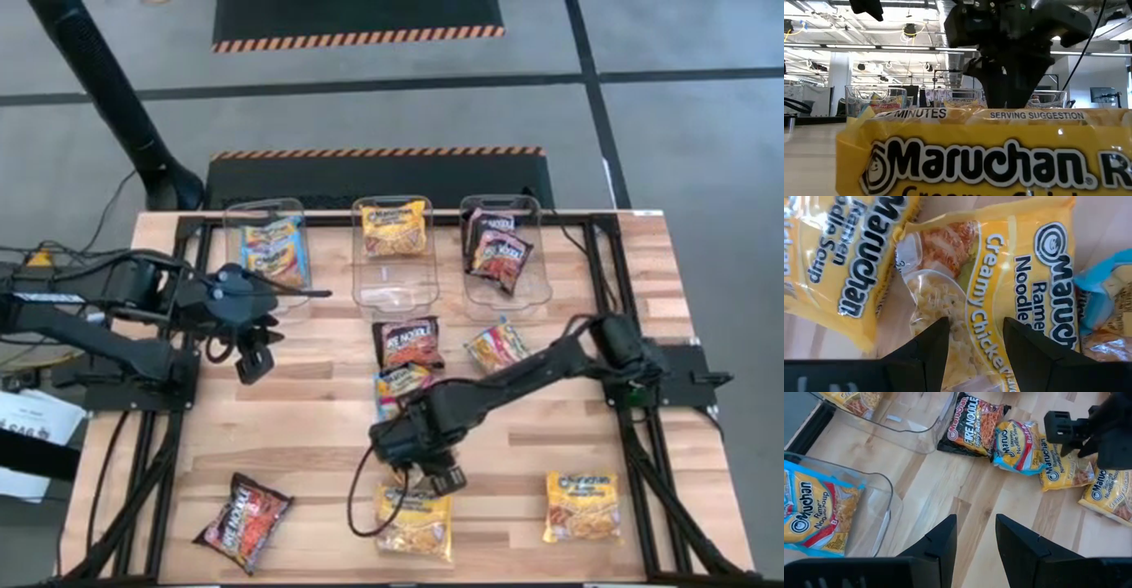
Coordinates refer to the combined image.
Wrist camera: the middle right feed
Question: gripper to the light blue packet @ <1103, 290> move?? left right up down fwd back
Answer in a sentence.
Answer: The fingertips will meet the light blue packet @ <1103, 290> after a gripper-frame move of 7.0 cm right, 2.4 cm up and 0.3 cm back.

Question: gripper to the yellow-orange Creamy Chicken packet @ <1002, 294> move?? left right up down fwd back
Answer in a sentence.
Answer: The fingertips will meet the yellow-orange Creamy Chicken packet @ <1002, 294> after a gripper-frame move of 1.4 cm right, 2.0 cm up and 0.2 cm forward.

